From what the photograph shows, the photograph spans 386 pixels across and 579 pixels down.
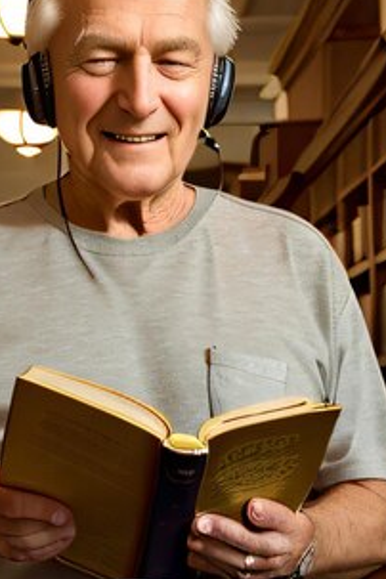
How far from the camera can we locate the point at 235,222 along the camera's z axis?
186 centimetres

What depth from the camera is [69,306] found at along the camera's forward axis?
174 cm

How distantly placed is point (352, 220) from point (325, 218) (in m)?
0.89

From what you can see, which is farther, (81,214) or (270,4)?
(270,4)

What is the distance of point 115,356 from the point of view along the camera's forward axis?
171 centimetres

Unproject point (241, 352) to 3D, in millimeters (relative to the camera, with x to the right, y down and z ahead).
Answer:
(60, 78, 1738)

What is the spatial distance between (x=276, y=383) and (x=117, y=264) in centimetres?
25

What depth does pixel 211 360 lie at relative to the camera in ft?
5.64

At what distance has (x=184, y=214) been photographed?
1872 mm

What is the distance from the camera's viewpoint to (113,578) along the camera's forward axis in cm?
146

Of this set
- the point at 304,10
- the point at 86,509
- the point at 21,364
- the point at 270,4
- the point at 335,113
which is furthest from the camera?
the point at 270,4

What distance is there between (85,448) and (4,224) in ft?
1.91

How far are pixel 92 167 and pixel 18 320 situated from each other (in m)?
0.22

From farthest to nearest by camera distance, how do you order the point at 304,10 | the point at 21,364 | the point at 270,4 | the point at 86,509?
the point at 270,4 → the point at 304,10 → the point at 21,364 → the point at 86,509

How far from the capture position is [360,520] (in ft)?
5.39

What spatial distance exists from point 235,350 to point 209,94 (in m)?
0.36

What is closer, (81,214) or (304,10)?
(81,214)

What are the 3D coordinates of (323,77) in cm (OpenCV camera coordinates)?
(76, -124, 828)

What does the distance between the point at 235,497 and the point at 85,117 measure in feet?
1.96

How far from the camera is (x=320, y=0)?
25.8 ft

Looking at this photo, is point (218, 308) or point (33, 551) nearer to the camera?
point (33, 551)

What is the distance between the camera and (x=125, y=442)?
1.28 m

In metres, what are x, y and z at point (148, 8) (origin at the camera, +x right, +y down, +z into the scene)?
(-0.06, -0.35, 1.78)
